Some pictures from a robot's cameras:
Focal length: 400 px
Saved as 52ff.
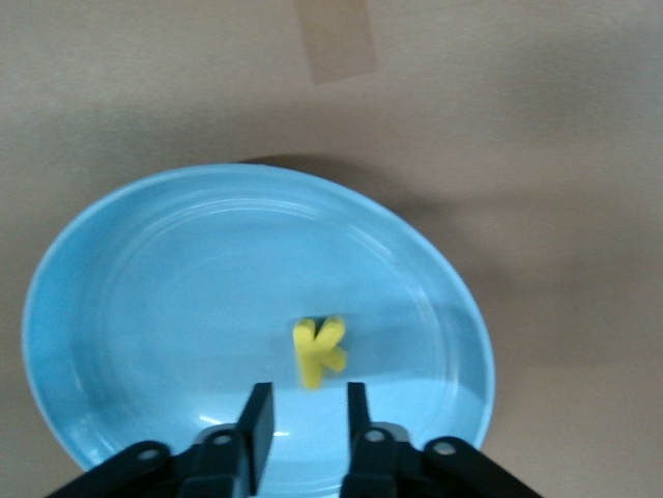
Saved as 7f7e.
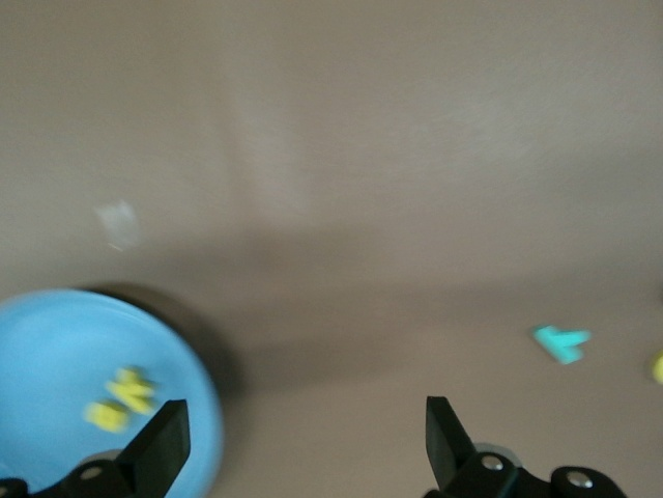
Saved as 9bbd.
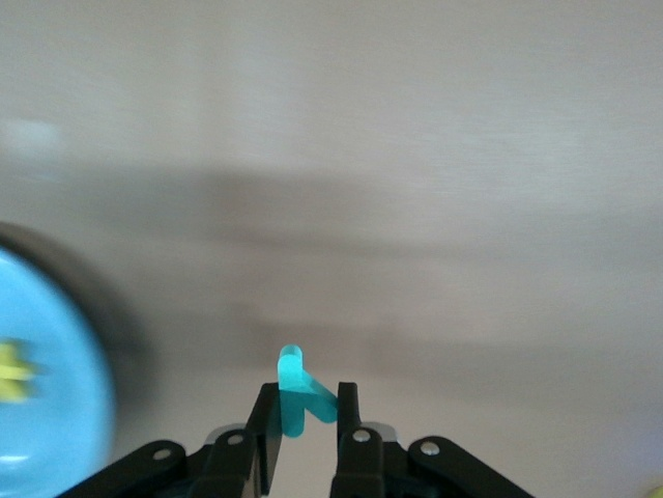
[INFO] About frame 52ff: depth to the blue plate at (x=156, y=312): 18 centimetres
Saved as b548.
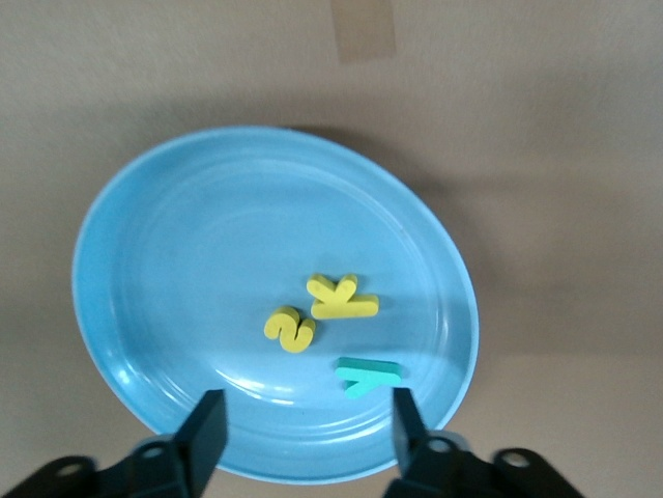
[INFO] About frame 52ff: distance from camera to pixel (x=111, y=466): 10 centimetres
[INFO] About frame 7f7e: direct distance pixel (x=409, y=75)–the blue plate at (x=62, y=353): 32 centimetres
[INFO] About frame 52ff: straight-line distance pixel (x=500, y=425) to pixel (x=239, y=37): 21 centimetres
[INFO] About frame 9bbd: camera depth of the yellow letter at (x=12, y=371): 22 centimetres
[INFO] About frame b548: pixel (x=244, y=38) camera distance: 17 centimetres
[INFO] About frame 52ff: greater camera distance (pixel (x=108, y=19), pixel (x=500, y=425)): pixel (x=500, y=425)
